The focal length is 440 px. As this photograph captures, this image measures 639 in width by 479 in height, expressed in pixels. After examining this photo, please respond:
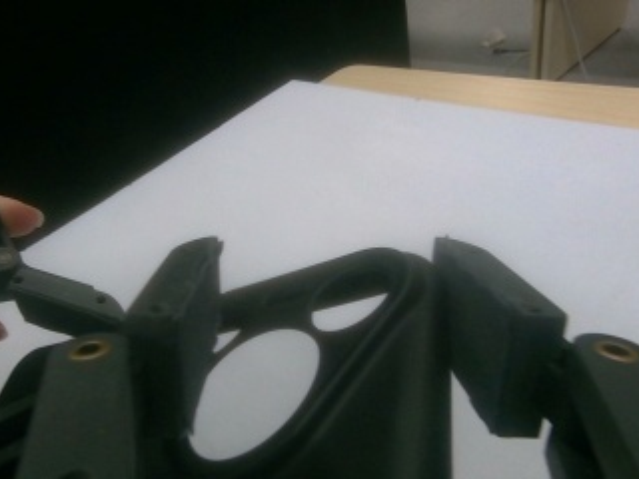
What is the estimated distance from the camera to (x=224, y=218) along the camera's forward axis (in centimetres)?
36.4

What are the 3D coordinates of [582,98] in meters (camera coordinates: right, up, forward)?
(0.229, 0.123, 0.396)

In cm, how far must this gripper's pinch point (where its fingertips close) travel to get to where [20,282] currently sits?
10.4

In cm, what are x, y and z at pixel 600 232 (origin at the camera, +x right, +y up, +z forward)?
(15.9, 0.4, 25.7)

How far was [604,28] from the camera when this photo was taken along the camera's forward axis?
1663mm

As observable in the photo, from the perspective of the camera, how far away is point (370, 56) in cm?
142.5

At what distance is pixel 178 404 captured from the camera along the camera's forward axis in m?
0.071

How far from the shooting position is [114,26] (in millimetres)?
815

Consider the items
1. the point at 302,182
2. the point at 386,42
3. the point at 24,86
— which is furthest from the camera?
the point at 386,42

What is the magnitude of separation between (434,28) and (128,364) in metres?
2.587

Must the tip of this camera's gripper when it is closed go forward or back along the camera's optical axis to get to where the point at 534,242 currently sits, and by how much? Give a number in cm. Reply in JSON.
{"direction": "forward", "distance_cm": 15.2}

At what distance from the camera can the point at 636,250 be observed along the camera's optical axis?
0.795 feet

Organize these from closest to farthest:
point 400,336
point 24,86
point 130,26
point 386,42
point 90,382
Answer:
point 90,382 → point 400,336 → point 24,86 → point 130,26 → point 386,42

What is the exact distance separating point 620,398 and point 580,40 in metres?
1.885

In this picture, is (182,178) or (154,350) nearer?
(154,350)

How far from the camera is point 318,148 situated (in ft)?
1.346

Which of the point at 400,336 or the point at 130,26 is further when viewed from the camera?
the point at 130,26

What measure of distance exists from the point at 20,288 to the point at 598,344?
0.509 ft

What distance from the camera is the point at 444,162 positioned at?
1.132 ft

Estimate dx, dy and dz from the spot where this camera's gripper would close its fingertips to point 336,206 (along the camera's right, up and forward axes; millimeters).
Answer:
(12, 32, 226)

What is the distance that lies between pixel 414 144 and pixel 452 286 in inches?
11.93

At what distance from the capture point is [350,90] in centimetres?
48.9

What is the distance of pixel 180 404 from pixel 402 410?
0.037 m

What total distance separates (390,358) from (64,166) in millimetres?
862

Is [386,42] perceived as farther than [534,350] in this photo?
Yes

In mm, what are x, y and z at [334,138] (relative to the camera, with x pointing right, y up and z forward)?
(14, 96, 418)

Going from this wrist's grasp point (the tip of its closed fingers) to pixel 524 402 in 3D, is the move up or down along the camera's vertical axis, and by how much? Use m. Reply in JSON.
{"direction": "down", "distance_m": 0.021}
